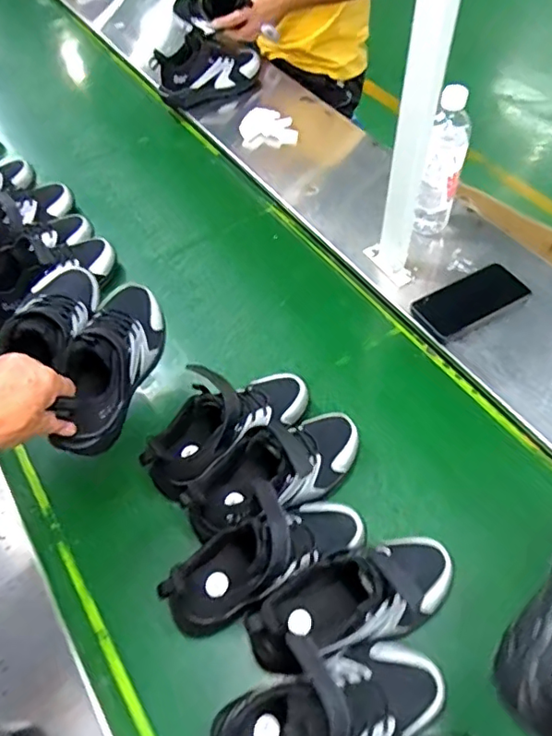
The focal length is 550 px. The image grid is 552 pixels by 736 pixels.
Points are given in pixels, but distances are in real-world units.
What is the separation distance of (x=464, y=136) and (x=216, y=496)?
0.58 meters

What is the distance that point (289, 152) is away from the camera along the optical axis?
138.7 centimetres

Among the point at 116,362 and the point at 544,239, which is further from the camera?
the point at 544,239

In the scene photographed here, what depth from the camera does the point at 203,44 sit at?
1.08 metres

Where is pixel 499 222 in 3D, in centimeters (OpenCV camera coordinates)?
(49.6, -32.2, 122.3)

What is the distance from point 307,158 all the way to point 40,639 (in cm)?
124.3

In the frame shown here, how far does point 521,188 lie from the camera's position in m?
2.25

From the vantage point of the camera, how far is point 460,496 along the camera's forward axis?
68.0cm

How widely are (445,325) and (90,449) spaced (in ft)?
1.62

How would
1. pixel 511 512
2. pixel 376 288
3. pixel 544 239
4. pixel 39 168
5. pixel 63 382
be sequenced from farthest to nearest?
pixel 544 239
pixel 39 168
pixel 376 288
pixel 511 512
pixel 63 382

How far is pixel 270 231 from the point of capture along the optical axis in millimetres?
955

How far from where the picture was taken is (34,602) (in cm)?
59.6

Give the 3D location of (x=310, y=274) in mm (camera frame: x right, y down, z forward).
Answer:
(55, -150, 883)

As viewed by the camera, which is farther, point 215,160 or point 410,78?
point 215,160

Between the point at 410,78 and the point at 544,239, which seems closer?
the point at 410,78

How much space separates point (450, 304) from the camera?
0.79 m

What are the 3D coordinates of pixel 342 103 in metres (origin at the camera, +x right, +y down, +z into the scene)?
(0.167, -0.667, 1.394)

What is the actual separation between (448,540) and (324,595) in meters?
0.17

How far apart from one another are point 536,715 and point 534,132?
7.606 ft

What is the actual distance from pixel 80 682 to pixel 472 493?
19.10 inches

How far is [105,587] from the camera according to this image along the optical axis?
25.06 inches

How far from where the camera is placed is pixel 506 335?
29.92 inches

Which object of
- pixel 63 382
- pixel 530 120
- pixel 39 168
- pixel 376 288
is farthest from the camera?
pixel 530 120
